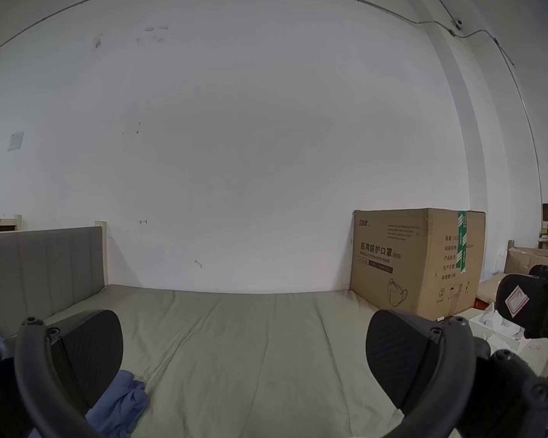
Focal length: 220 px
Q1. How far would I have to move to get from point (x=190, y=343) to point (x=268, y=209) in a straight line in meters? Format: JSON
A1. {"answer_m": 0.81}

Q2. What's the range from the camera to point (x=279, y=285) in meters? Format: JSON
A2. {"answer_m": 1.24}

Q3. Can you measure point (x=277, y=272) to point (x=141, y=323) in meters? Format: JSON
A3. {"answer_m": 0.77}

